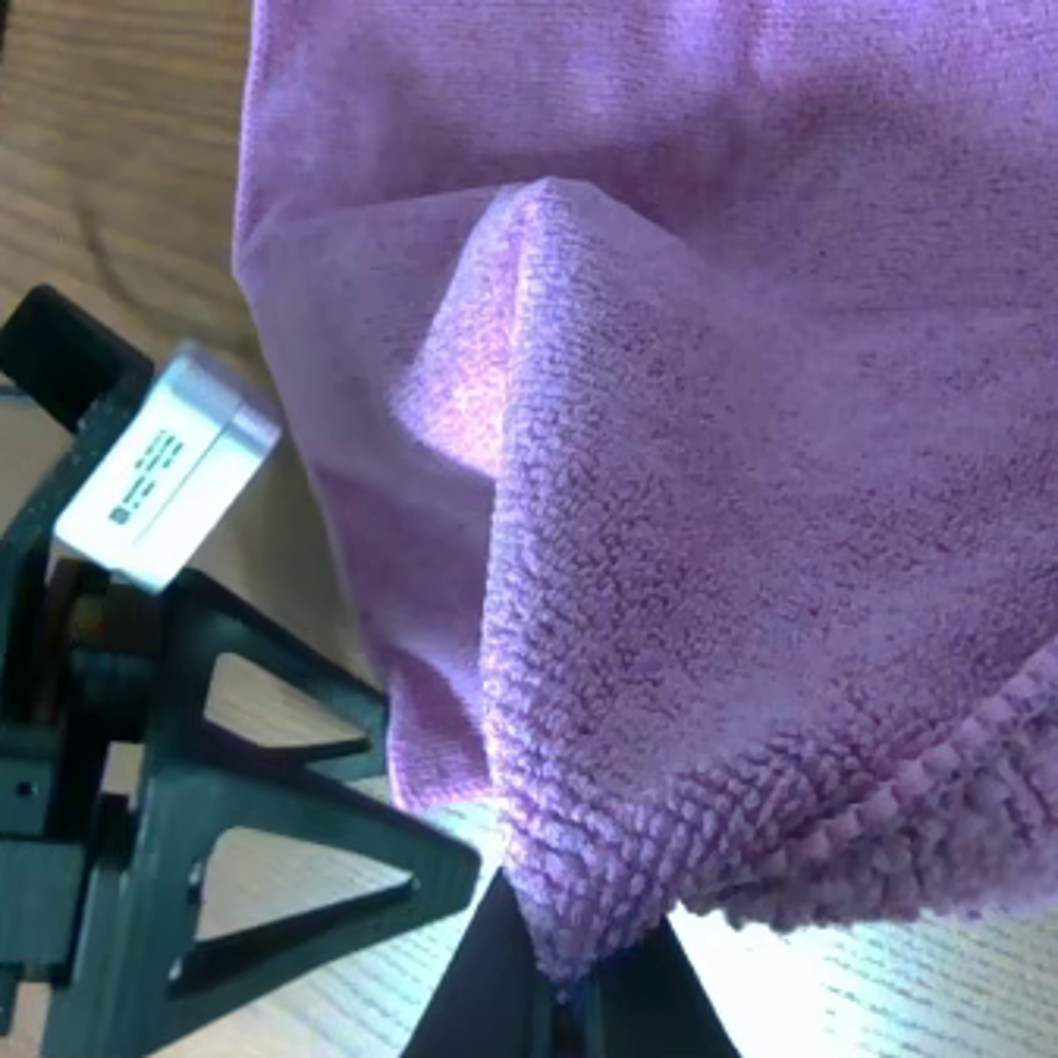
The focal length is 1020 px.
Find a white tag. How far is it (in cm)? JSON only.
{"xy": [171, 475], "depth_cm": 19.3}
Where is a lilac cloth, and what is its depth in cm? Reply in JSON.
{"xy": [820, 315], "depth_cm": 20.6}
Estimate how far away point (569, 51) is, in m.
0.234
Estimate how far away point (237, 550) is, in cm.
31.7
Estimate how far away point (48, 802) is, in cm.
18.2
